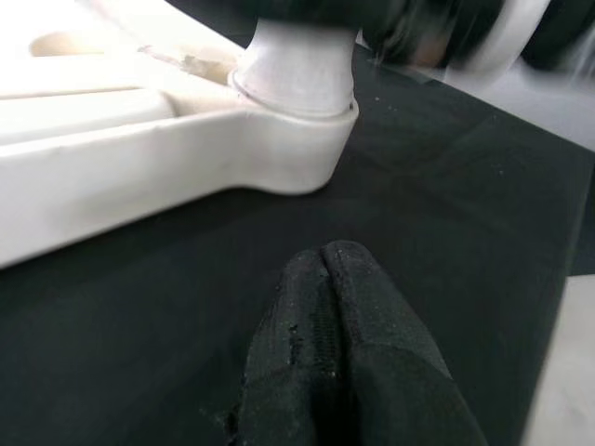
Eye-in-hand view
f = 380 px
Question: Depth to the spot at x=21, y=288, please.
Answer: Close to 5.3 in.

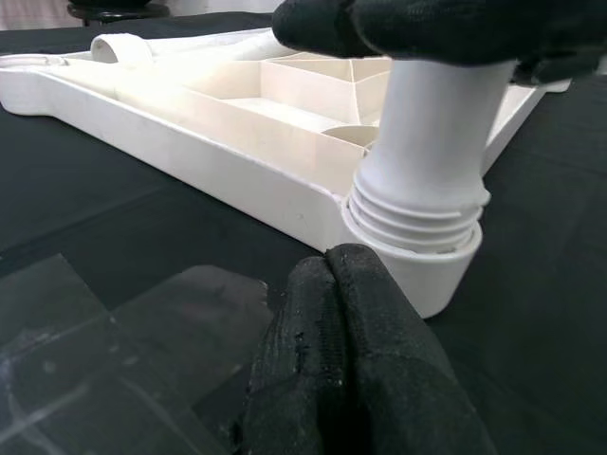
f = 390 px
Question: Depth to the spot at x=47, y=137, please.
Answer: Close to 10.0 in.

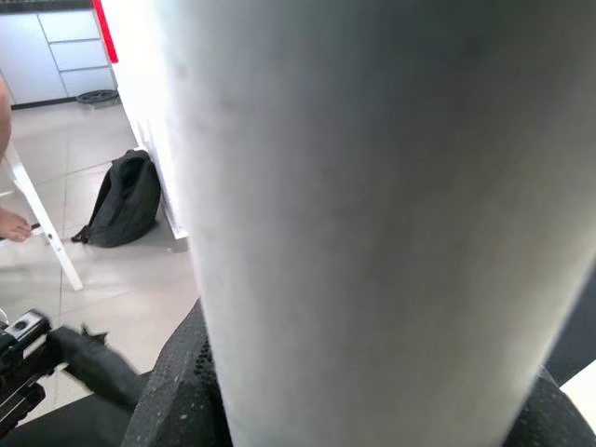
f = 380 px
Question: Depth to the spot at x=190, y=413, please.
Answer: Close to 2.4 in.

